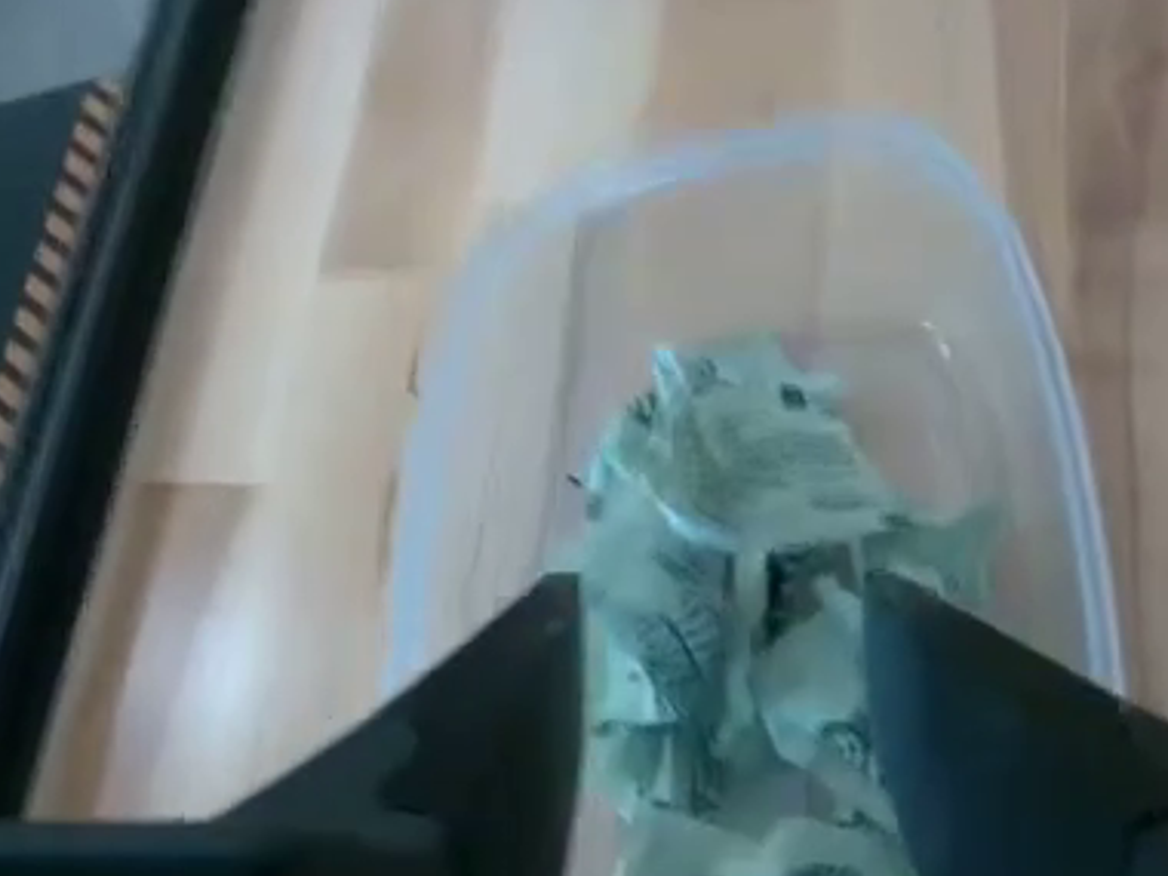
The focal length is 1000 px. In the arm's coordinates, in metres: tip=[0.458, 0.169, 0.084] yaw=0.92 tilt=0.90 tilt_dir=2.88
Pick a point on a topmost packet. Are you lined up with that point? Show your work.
Topmost packet: pixel (702, 650)
Going straight down, the gripper lands at: (832, 696)
Offset right in the picture ≈ -0.017 m
Offset up in the picture ≈ 0.008 m
Picture right, in the arm's axes = (cos(yaw), sin(yaw)) = (cos(0.92), sin(0.92)) = (0.606, 0.796)
Picture up, in the arm's axes = (-sin(yaw), cos(yaw)) = (-0.796, 0.606)
Move = offset right × picture right + offset up × picture up = -0.017 × (0.606, 0.796) + 0.008 × (-0.796, 0.606) = (-0.017, -0.009) m
Target = tip + move = (0.458, 0.169) + (-0.017, -0.009) = (0.441, 0.160) m
Distance to move = √((-0.017)² + (-0.009)²) = 0.019 m
Lined up (within 0.02 m)? 0.019 < 0.02, so yes
